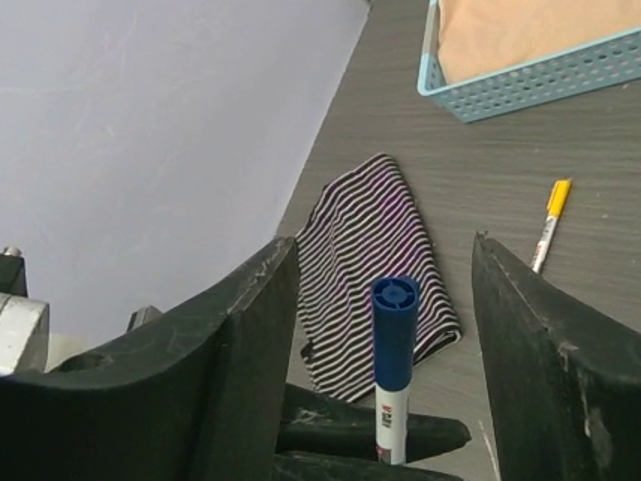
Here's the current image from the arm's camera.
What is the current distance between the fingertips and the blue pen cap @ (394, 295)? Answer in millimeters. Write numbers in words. Fifteen millimetres.
